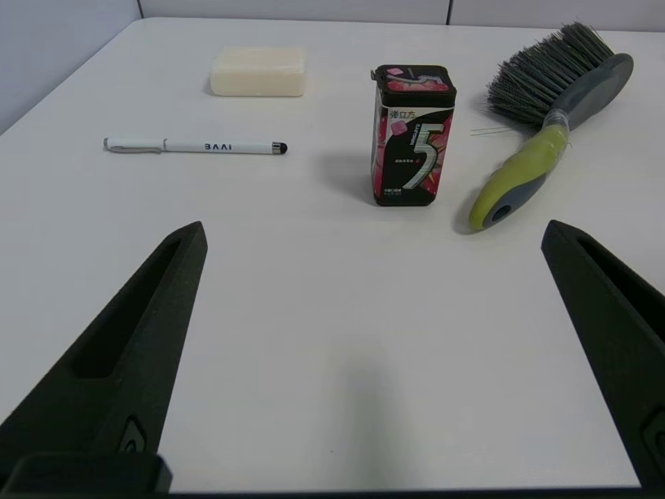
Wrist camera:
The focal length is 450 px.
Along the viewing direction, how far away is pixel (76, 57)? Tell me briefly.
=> Pixel (76, 57) sits about 0.474 m away.
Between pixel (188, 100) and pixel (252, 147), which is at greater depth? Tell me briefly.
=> I'd go with pixel (188, 100).
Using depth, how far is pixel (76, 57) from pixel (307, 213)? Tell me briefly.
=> About 0.357 m.
